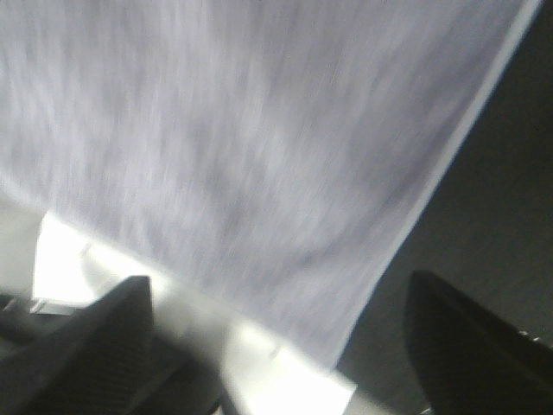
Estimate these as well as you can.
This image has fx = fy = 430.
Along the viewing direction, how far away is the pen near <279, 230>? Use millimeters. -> I'd need a view that shows the pen, and this one doesn't.
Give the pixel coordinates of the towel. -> <259, 130>
